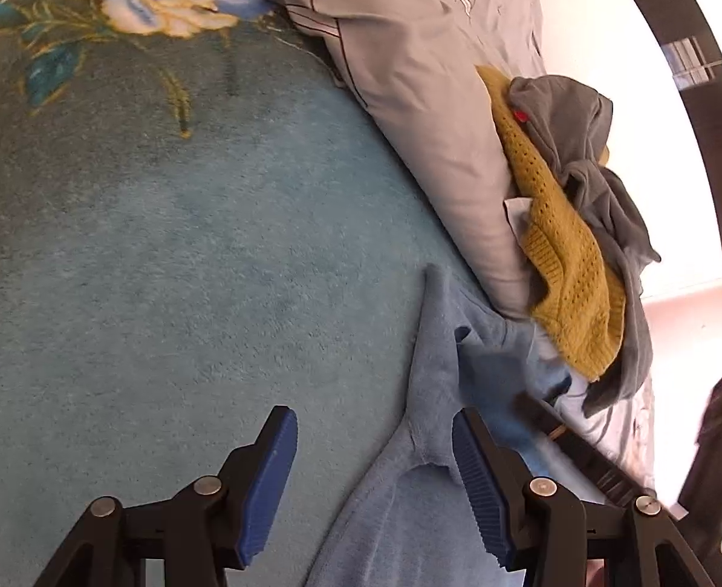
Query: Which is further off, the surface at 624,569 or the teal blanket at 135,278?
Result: the teal blanket at 135,278
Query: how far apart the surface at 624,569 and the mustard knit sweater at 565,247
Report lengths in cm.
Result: about 27.7 centimeters
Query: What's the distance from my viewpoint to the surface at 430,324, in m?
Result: about 0.257 meters
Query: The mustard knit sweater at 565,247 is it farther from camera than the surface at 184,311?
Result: yes
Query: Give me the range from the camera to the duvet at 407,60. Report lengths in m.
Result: about 0.248 meters
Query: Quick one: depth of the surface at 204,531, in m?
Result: about 0.060 meters
